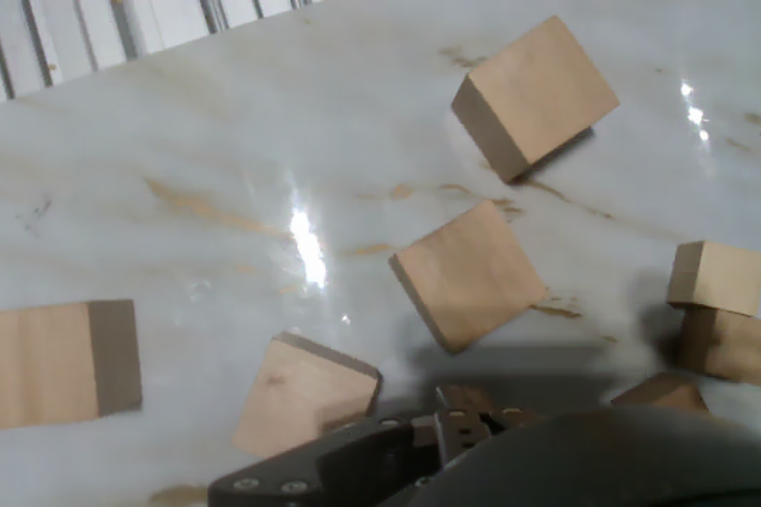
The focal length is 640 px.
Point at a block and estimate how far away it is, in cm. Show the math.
Location: (62, 347)
Endpoints: (55, 306), (67, 421)
Span in the image = √((67 - 55)² + (421 - 306)²) = 116 px
True span ≈ 4.9 cm
Distance from the camera = focal length × true span / span in the image = 640 × 4.9 / 116 = 27.0 cm
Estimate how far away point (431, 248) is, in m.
0.278
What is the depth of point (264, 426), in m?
0.270
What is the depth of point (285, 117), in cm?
33.0
